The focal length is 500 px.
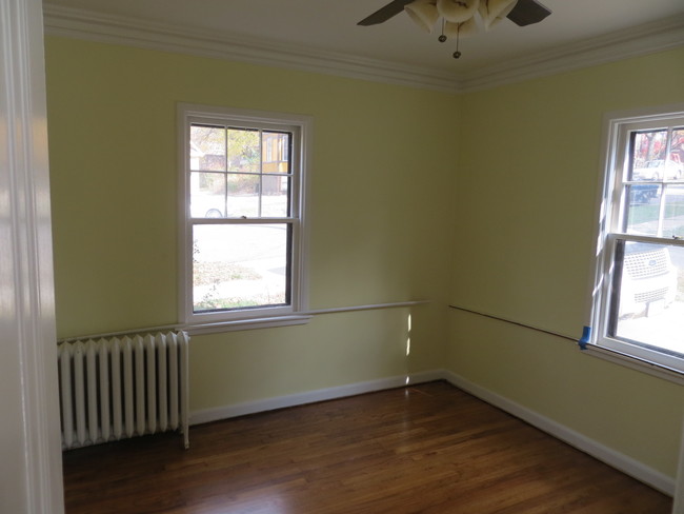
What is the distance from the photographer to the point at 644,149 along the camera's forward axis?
3043 millimetres

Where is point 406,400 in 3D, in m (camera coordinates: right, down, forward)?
(0.53, 1.17, 4.04)

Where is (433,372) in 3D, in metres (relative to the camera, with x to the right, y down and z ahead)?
(0.82, 1.04, 4.48)

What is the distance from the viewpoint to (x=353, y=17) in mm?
2846

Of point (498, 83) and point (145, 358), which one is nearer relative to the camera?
point (145, 358)

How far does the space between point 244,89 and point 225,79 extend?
0.14 m

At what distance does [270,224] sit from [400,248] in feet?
3.74

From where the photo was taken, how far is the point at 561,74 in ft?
11.2

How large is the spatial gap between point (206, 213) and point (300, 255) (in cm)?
75

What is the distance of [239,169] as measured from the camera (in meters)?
3.46

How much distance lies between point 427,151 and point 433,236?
72cm

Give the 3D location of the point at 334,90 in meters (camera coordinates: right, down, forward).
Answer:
(-0.06, -1.24, 3.71)

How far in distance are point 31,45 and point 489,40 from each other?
3194 mm

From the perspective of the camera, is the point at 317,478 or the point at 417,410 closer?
the point at 317,478

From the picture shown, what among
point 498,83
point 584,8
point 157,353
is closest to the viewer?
point 584,8

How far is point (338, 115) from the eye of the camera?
3.75 meters

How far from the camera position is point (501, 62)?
12.2 feet

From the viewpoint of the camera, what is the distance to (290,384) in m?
3.83

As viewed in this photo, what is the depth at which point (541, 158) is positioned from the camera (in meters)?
3.58

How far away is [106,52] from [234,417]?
2551 mm

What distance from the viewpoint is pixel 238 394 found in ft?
11.9

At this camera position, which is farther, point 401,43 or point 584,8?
point 401,43

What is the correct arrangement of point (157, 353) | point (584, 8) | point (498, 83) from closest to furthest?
1. point (584, 8)
2. point (157, 353)
3. point (498, 83)
